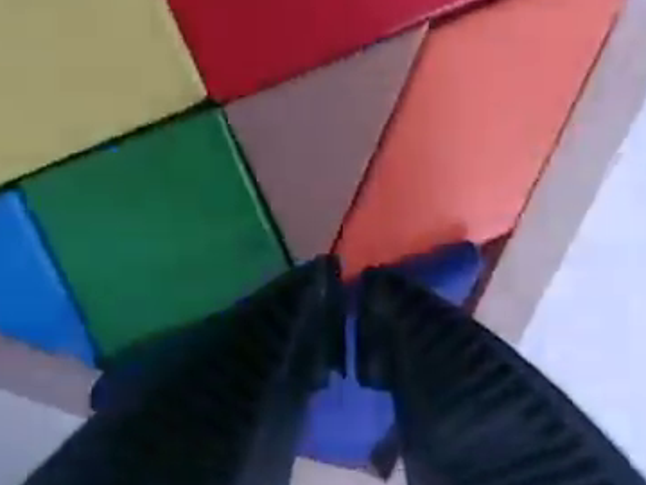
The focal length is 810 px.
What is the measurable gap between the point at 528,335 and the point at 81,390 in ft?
0.254

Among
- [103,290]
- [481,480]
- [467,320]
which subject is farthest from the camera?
[103,290]

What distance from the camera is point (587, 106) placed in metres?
0.120

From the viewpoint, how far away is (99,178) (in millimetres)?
130

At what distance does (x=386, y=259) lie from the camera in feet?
0.425

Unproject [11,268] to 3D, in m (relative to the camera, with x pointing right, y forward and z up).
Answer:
(-0.050, 0.137, -0.004)

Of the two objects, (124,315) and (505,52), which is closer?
(505,52)

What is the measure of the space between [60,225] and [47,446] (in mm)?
43

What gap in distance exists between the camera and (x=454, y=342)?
0.109 meters

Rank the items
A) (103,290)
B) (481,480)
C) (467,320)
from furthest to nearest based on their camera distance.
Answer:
(103,290)
(467,320)
(481,480)

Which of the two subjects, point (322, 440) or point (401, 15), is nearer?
point (401, 15)

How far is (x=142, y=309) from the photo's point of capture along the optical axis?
13.8cm

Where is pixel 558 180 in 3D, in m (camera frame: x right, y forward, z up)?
(0.037, 0.124, 0.010)

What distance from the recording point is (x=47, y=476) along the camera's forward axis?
90mm

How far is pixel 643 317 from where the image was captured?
139mm

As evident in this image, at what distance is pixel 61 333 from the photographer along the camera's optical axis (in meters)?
0.141

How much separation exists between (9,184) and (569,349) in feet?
0.319

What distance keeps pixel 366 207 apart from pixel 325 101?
0.018 meters

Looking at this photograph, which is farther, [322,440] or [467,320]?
[322,440]

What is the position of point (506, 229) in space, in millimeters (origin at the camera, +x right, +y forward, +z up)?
(29, 127, 2)

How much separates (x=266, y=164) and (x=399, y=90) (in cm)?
2.4

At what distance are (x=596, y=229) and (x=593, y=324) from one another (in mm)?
17

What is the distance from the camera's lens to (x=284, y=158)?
0.125 meters
